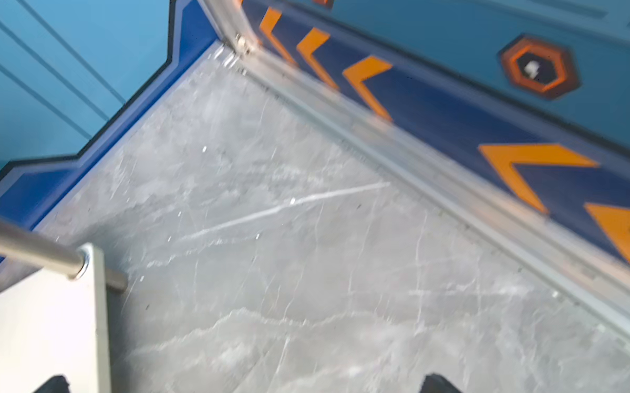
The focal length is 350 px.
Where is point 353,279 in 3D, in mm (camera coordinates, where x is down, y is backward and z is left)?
(68, -323, -30)

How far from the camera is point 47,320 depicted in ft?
1.00

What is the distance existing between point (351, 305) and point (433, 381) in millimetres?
223

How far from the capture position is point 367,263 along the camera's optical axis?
32.6cm

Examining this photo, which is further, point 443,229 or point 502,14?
point 443,229

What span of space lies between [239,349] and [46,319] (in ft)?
0.64

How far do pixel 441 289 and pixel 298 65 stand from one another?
13.15 inches

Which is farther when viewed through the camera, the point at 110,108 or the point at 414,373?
the point at 110,108

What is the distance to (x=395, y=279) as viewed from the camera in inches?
12.43

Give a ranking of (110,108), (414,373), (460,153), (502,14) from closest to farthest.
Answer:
(502,14), (414,373), (460,153), (110,108)

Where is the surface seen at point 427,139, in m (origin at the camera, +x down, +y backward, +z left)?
(-0.055, -0.392, -0.110)

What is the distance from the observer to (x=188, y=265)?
36.8 centimetres

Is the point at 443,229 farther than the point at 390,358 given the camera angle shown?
Yes

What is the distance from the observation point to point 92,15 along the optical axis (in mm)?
403

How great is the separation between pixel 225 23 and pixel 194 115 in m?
0.15

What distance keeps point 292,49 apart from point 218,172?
0.19 meters

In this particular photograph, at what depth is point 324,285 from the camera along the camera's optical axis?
32.7 centimetres

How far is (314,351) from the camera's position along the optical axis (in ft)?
1.00

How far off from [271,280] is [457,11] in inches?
9.75

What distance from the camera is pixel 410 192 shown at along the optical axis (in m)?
0.35

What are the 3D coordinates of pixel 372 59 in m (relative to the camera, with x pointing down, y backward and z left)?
(-0.125, -0.361, -0.052)

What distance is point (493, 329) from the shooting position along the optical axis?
11.30 inches

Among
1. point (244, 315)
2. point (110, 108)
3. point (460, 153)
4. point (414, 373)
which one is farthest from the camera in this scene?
point (110, 108)
